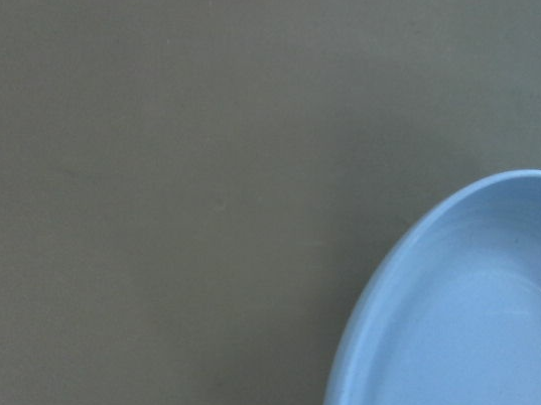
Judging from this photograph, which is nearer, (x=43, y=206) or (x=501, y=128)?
(x=43, y=206)

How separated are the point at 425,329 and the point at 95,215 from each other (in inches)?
6.11

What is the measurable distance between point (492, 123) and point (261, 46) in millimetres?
138

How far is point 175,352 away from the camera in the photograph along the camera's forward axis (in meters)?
0.22

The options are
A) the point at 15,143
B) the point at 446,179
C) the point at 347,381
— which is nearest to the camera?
the point at 347,381

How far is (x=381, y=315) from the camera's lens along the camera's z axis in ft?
0.63

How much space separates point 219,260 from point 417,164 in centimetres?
11.8

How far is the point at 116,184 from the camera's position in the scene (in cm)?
21.8

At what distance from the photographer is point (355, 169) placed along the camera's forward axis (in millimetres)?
244

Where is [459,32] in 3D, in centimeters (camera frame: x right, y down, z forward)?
(10.6, -9.5, 25.9)

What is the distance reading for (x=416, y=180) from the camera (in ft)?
0.82

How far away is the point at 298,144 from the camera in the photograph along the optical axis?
237 mm

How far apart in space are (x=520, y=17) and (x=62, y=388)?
1.017ft

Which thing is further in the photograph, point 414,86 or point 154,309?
point 414,86

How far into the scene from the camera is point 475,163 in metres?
0.26

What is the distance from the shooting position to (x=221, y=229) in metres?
0.23

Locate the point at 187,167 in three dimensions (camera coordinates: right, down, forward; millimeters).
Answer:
(-39, -17, 225)

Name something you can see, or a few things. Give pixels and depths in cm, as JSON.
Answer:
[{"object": "plate", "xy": [480, 339], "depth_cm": 20.5}]
